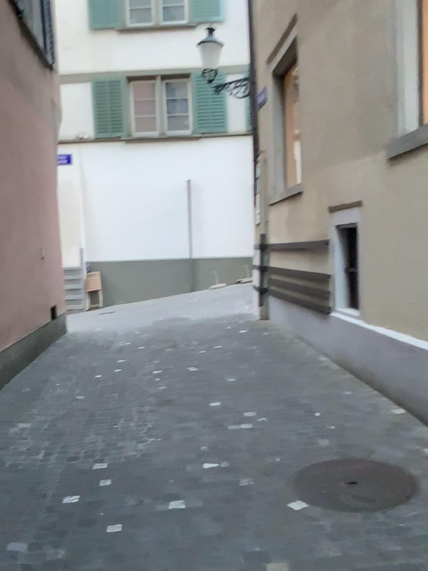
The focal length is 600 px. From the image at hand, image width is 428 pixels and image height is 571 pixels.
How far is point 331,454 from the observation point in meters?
3.78

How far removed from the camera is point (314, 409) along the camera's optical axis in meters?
4.76

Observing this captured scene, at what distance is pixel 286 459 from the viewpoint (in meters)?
3.74

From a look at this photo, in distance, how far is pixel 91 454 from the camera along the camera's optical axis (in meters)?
4.05

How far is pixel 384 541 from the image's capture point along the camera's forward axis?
8.85 feet

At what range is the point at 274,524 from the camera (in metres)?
2.93

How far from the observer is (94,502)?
10.8 ft

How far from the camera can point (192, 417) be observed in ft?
15.6

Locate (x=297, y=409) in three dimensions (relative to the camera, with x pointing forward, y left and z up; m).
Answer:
(4.79, -0.67, -0.99)

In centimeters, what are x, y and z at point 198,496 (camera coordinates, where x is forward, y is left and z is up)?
(330, 8, -117)

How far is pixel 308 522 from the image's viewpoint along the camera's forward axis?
116 inches
